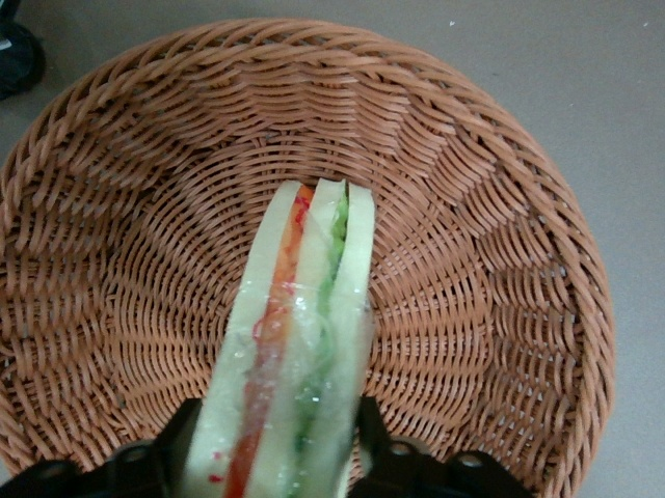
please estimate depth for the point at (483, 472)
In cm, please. That's 10.1 cm.
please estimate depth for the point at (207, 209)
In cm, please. That's 21.4 cm.
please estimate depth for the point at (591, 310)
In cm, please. That's 16.1 cm.
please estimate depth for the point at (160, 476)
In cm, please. That's 9.9 cm.
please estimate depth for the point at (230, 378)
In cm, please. That's 13.9 cm.
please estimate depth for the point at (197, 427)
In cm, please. That's 13.1 cm.
